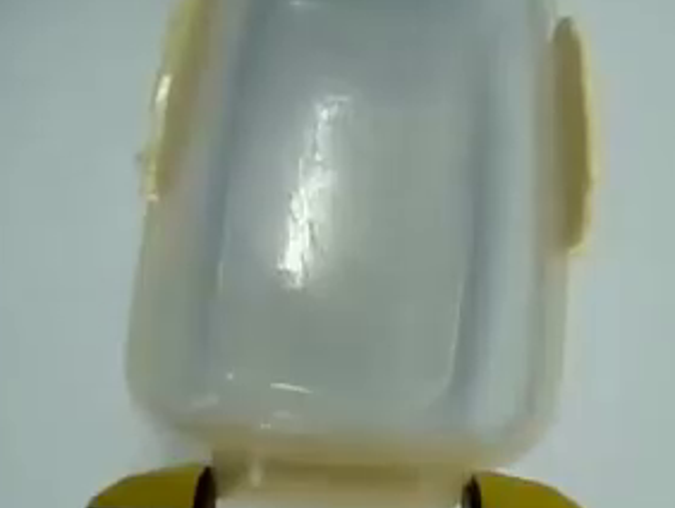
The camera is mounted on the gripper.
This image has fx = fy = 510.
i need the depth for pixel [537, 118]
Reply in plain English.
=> Depth: 0.180 m.
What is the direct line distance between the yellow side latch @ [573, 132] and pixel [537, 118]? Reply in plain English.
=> The distance is about 0.030 m.
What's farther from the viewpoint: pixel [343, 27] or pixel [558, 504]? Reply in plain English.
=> Pixel [343, 27] is further away.
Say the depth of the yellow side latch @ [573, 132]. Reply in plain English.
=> Roughly 0.198 m from the viewpoint.
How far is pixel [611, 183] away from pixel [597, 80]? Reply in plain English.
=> The distance is about 0.053 m.
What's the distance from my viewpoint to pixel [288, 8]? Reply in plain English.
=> It's 0.195 m away.
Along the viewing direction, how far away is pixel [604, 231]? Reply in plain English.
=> It's 0.203 m away.
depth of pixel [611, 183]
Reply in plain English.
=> 0.206 m, roughly.
